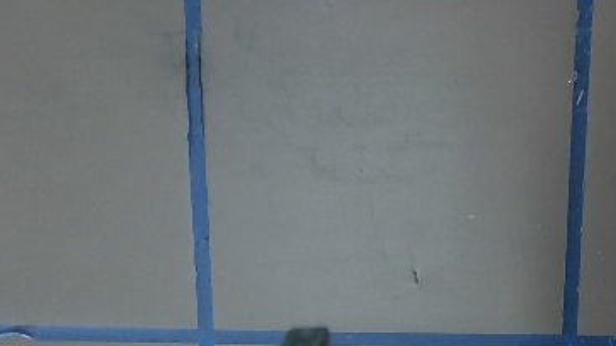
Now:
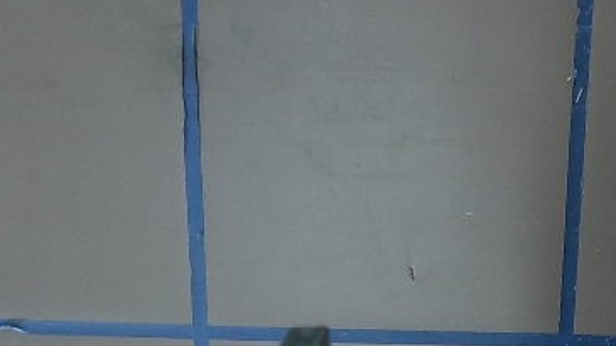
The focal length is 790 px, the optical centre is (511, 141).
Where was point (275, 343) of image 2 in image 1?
[277, 345]
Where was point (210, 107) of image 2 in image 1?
[214, 112]
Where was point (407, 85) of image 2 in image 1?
[409, 89]
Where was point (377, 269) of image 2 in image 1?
[381, 272]
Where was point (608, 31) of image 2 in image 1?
[607, 33]
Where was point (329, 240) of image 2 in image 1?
[333, 244]
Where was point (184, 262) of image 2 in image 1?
[190, 267]
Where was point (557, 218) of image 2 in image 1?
[559, 219]
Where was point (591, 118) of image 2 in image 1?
[592, 120]
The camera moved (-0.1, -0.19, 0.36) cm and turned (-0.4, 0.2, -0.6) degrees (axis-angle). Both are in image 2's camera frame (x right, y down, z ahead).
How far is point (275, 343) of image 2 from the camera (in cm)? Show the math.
Same point in image 1: (277, 345)
Lens distortion: small
Corrected for the turn = (277, 345) rotated by (0.4, -0.2, 0.6) degrees = (272, 337)
Shift in y = 337 - 343 = -6 px, too small to triangulate
Depth ≈ 51.6 cm
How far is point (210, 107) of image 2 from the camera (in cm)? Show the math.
Same point in image 1: (214, 112)
Lens distortion: small
Corrected for the turn = (214, 112) rotated by (0.4, -0.2, 0.6) degrees = (211, 103)
Shift in y = 103 - 107 = -4 px, too small to triangulate
Depth ≈ 48.5 cm
